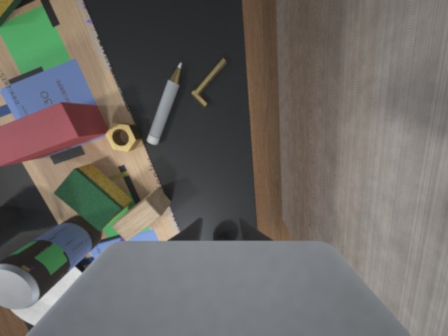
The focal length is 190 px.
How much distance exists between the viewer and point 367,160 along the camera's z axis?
414mm

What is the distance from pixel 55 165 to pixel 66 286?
0.796ft

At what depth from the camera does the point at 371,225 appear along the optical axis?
42.2 centimetres

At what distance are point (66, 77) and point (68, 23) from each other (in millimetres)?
69

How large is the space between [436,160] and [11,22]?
0.62 m

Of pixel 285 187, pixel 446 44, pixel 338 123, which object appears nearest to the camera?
pixel 446 44

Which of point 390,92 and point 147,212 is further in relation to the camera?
point 390,92

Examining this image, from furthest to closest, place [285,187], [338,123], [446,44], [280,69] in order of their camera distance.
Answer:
[285,187] > [280,69] > [338,123] > [446,44]

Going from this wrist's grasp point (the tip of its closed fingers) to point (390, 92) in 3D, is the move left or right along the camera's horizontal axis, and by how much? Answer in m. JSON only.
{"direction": "right", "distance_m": 0.298}

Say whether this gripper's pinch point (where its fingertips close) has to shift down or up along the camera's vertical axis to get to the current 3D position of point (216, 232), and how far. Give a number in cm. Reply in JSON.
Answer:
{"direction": "down", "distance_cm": 6.7}

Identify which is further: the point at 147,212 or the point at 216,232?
the point at 216,232

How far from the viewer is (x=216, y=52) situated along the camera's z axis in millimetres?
263

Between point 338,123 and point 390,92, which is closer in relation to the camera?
point 390,92

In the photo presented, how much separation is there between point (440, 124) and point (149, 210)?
16.53 inches

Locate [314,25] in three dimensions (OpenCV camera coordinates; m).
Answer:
(0.284, -0.449, 0.606)

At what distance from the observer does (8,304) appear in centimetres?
23.1

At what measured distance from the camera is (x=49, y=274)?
0.793 ft

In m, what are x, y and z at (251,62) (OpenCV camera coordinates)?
(0.151, -0.592, 1.080)

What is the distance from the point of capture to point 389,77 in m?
0.34

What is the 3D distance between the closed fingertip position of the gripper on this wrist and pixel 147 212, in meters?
0.15

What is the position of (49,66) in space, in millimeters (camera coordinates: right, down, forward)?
(-250, -146, 275)

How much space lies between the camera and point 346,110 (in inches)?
18.65

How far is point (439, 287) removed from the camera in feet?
0.94

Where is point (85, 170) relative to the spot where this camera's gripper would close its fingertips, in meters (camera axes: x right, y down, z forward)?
(-0.205, -0.042, 0.122)

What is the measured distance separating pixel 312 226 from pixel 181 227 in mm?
633

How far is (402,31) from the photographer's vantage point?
0.31 metres

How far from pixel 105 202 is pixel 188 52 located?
0.814ft
